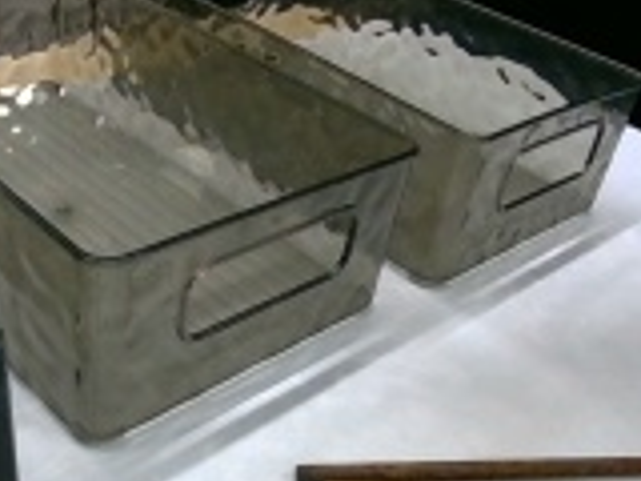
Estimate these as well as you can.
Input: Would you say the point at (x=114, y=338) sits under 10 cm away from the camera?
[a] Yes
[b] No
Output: b
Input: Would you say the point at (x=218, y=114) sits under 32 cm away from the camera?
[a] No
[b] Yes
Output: a
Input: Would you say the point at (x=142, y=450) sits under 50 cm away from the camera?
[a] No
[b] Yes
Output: b
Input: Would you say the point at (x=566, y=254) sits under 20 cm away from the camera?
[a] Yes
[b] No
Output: b
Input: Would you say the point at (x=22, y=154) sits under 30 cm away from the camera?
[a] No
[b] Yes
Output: a
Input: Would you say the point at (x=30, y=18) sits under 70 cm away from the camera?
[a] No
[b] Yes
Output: b
